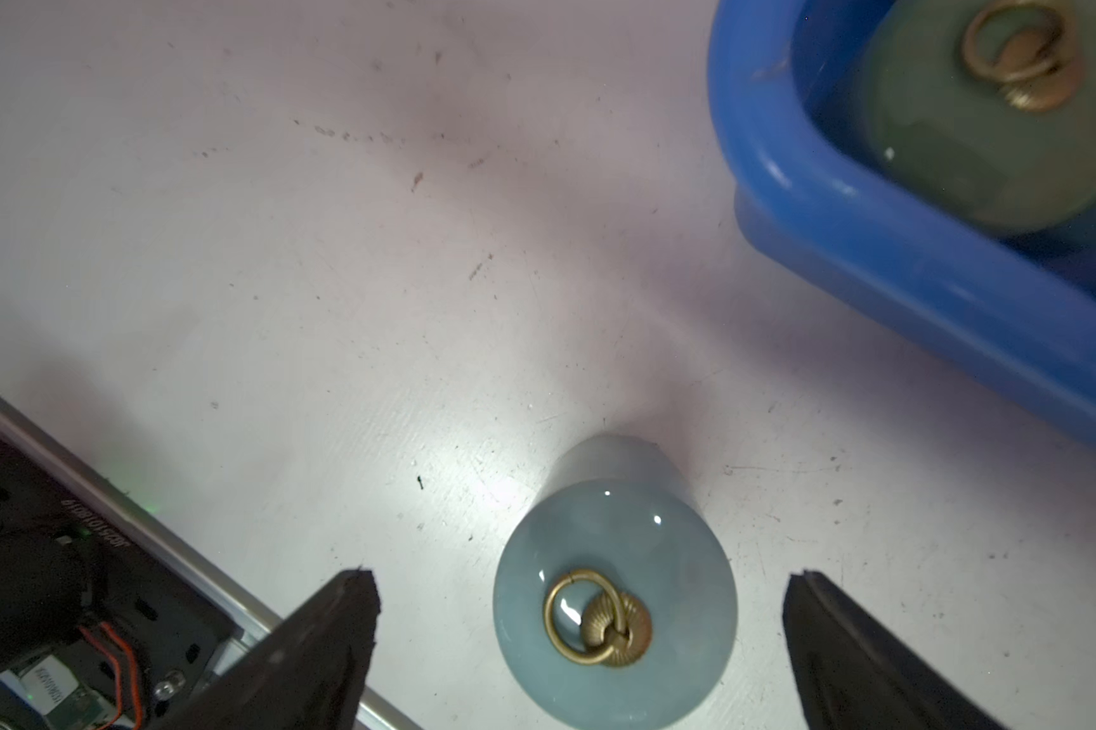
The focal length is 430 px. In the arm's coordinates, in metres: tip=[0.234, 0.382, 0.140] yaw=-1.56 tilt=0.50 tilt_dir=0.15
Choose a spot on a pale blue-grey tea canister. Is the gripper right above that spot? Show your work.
Pale blue-grey tea canister: at (614, 608)
Going straight down, the gripper lands at: (600, 535)
Gap right in the picture ~ 0.004 m
Gap up in the picture ~ -0.017 m
Picture right, in the arm's axes = (cos(yaw), sin(yaw)) = (cos(-1.56), sin(-1.56)) = (0.011, -1.000)
Picture up, in the arm's axes = (-sin(yaw), cos(yaw)) = (1.000, 0.011)
Move = gap right * picture right + gap up * picture up = 0.004 * (0.011, -1.000) + (-0.017) * (1.000, 0.011) = (-0.017, -0.004) m
Target = tip + move = (0.234, 0.382) + (-0.017, -0.004) = (0.217, 0.378) m
Length of the move = sqrt((-0.017)**2 + (-0.004)**2) = 0.017 m
Lined up (within 0.02 m)? 0.017 < 0.02, so yes
